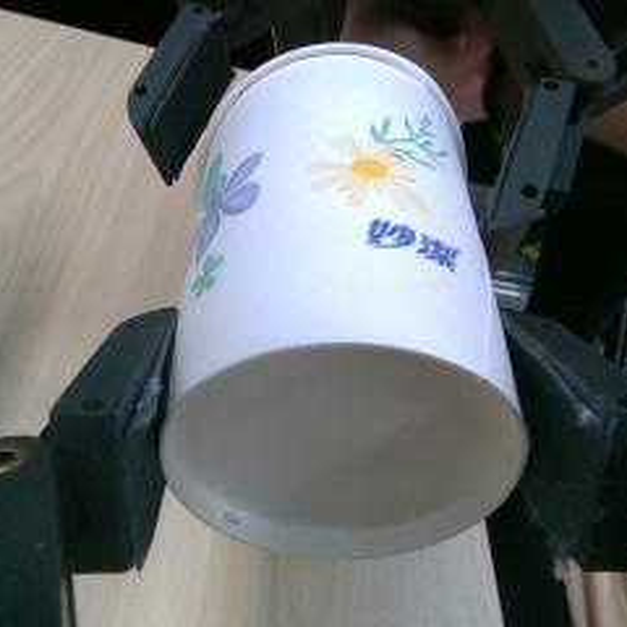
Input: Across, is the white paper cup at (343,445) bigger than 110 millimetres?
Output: no
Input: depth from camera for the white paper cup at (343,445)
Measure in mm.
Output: Estimated at 76 millimetres.
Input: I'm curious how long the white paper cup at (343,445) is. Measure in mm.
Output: 85 millimetres, roughly.
